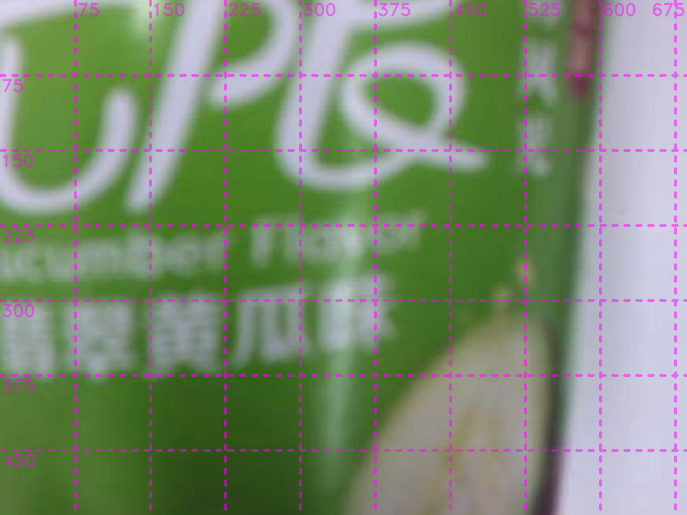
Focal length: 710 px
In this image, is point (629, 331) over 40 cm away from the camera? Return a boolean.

false

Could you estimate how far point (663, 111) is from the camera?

Looking through the camera, point (663, 111) is about 28.7 cm away.

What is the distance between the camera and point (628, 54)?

Point (628, 54) lies at roughly 29.1 cm from the camera.

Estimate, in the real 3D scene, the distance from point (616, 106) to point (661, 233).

The 3D distance between point (616, 106) and point (661, 233) comes to 5.4 cm.

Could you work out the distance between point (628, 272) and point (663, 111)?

A string stretched from point (628, 272) to point (663, 111) would measure 6.5 cm.

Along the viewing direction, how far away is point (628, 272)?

Seen from the camera, point (628, 272) lies at a depth of 29.0 cm.

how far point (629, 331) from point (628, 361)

The direct distance between point (629, 331) and point (628, 361) works out to 1.2 cm.

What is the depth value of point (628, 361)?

Seen from the camera, point (628, 361) lies at a depth of 28.9 cm.

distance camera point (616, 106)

The camera is separated from point (616, 106) by 29.2 cm.

